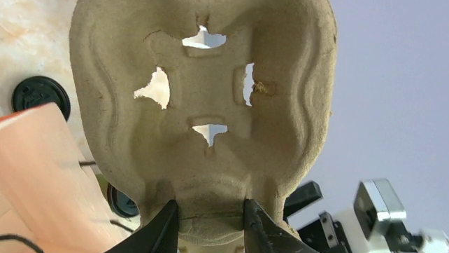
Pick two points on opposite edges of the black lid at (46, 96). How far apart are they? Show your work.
Actual size ≈ 8.5 cm
Endpoints: (14, 91), (68, 100)
Size in the image = √((68 - 14)² + (100 - 91)²) = 55 px
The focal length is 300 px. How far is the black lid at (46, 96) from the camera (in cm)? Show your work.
Distance from the camera = focal length · actual size / size in the image = 300 · 8.5 / 55 = 46.4 cm
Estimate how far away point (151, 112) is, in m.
0.149
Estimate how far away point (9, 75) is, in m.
0.480
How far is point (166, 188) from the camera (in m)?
0.144
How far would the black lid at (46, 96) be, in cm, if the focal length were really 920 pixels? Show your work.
Distance from the camera = focal length · actual size / size in the image = 920 · 8.5 / 55 = 142.2 cm
